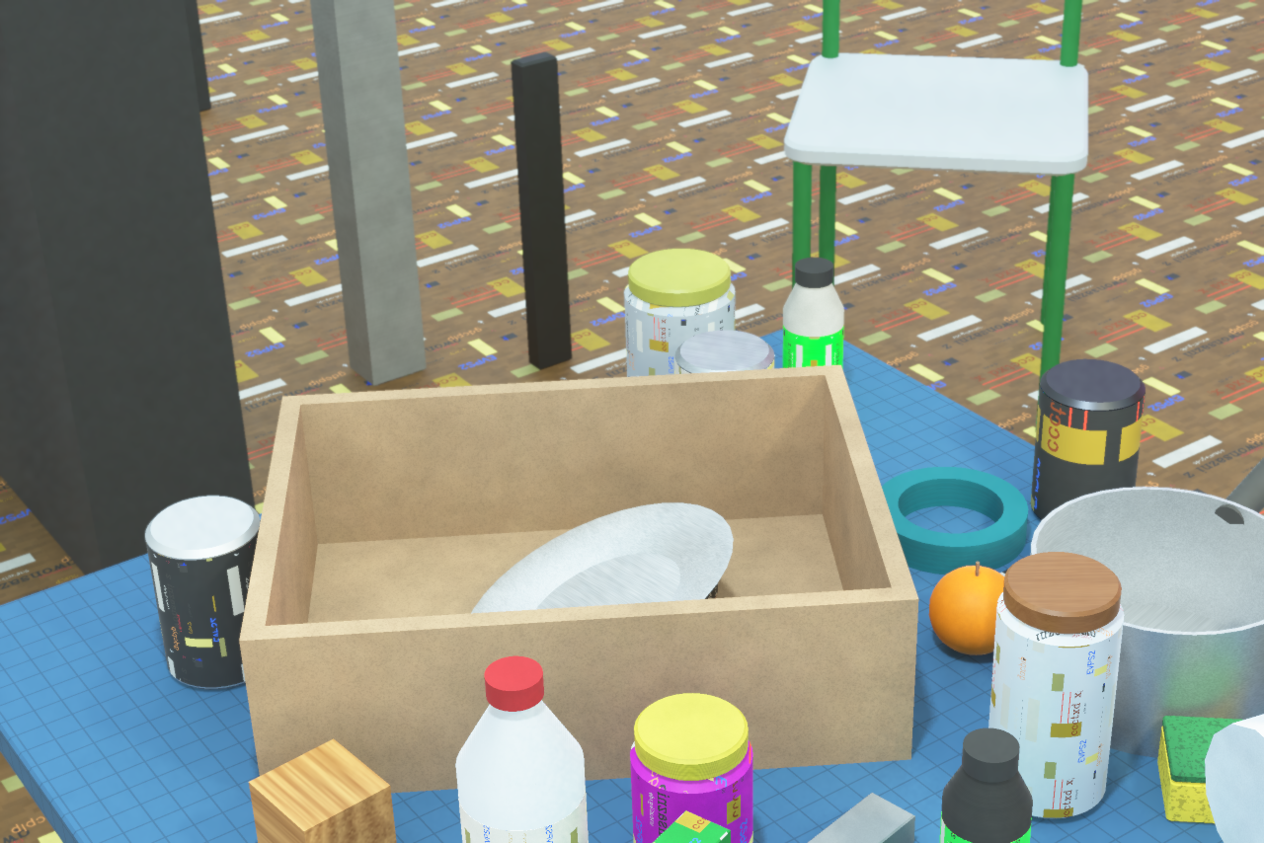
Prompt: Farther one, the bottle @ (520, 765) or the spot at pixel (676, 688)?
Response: The spot at pixel (676, 688)

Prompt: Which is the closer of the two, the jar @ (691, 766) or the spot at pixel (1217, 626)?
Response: The jar @ (691, 766)

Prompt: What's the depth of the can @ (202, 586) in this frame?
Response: 4.3 feet

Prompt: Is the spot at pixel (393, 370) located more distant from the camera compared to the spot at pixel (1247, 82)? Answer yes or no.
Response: No

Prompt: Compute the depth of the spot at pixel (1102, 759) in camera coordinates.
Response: 4.0 feet

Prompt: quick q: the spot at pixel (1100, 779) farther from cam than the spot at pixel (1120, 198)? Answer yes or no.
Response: No

